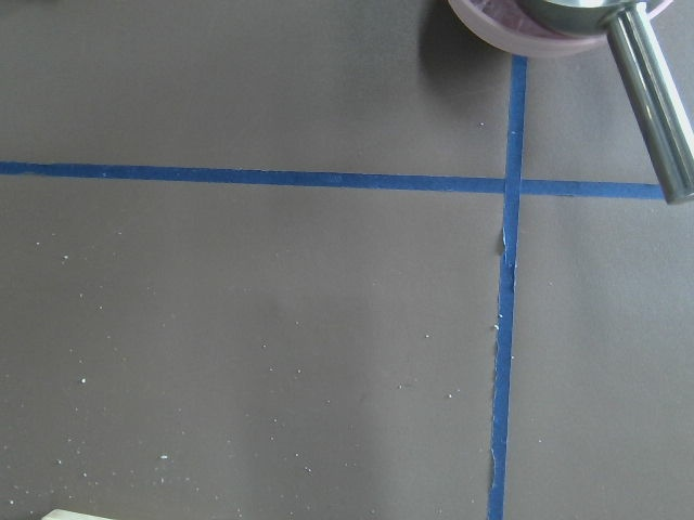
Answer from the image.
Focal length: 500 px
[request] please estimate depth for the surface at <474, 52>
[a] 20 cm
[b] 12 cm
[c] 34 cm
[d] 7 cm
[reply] c
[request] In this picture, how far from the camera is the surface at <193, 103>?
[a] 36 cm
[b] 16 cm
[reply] a
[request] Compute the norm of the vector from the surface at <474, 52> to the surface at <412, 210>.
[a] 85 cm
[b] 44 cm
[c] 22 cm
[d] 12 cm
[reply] d
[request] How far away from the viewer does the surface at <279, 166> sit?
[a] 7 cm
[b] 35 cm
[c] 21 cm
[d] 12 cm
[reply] b
